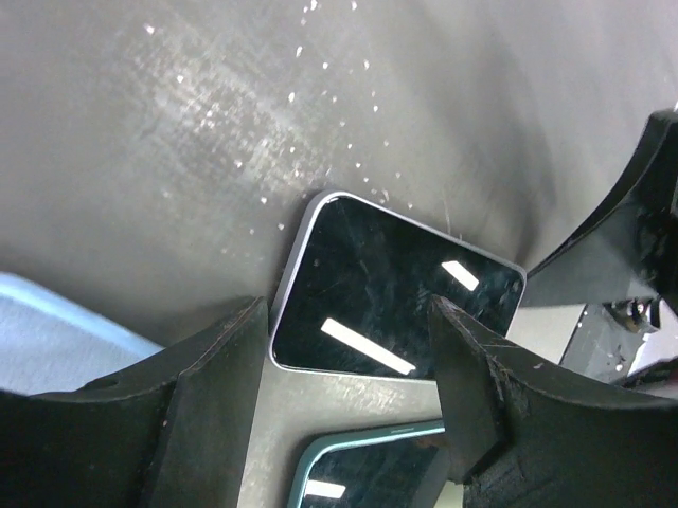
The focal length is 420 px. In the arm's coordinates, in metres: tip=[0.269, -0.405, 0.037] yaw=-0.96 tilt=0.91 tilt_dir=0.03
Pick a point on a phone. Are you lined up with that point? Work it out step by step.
Phone: pixel (366, 269)
Where the gripper would land, going straight down: (328, 300)
Offset right in the image ≈ 0.018 m
Offset up in the image ≈ 0.010 m
Image right, in the arm's axes = (cos(yaw), sin(yaw)) = (cos(-0.96), sin(-0.96)) = (0.574, -0.819)
Image up, in the arm's axes = (-sin(yaw), cos(yaw)) = (0.819, 0.574)
Move = offset right × image right + offset up × image up = 0.018 × (0.574, -0.819) + 0.010 × (0.819, 0.574) = (0.019, -0.009) m
Goal = tip + move = (0.269, -0.405) + (0.019, -0.009) = (0.288, -0.414) m
Length of the move = √(0.019² + (-0.009)²) = 0.021 m
Lined up (within 0.02 m)? 0.021 ≥ 0.02, so no
